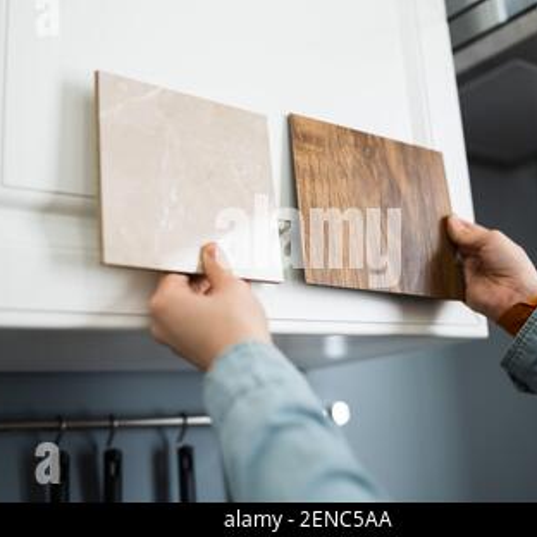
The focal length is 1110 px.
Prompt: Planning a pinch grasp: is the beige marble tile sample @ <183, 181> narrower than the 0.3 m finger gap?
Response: yes

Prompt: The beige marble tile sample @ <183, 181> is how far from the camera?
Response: 81.0 cm

